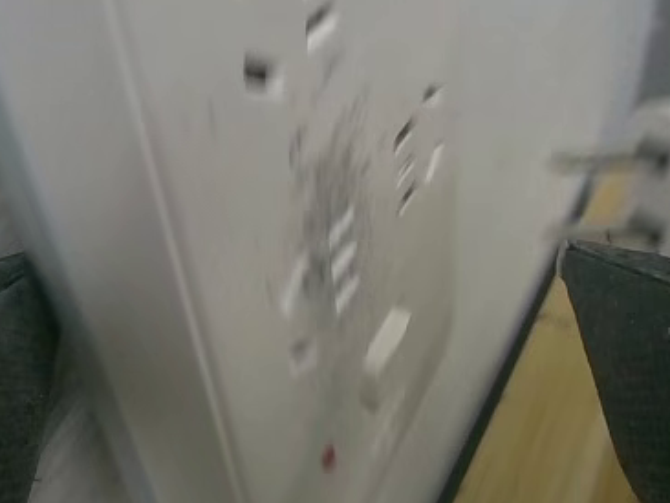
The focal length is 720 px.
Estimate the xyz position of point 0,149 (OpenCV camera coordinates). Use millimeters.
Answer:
(-36, -11, 74)

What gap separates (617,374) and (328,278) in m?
0.040

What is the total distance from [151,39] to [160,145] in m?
0.010

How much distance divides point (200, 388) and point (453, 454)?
0.297m

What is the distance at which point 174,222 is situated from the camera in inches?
2.89

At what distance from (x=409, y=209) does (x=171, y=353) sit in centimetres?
6.3

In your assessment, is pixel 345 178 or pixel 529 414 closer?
pixel 345 178

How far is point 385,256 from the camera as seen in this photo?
12.5 cm

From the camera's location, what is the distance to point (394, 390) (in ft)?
0.470

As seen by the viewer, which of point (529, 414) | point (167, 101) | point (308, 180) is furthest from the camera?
point (529, 414)

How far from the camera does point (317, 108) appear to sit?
0.310 feet

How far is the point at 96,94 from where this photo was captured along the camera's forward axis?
6.6 centimetres

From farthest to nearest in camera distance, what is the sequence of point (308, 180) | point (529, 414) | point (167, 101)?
point (529, 414) → point (308, 180) → point (167, 101)

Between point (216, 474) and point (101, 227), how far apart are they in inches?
1.51

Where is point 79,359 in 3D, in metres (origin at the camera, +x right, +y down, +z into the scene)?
(-0.032, 0.013, 0.088)

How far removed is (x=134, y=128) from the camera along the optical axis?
0.068 meters

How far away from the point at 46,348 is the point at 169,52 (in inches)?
1.55

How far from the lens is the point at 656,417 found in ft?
0.265

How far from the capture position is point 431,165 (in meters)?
0.137

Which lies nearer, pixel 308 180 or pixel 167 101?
pixel 167 101

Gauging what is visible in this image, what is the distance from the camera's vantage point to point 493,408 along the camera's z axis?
0.389 metres

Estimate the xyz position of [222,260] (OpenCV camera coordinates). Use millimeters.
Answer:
(-13, 1, 80)
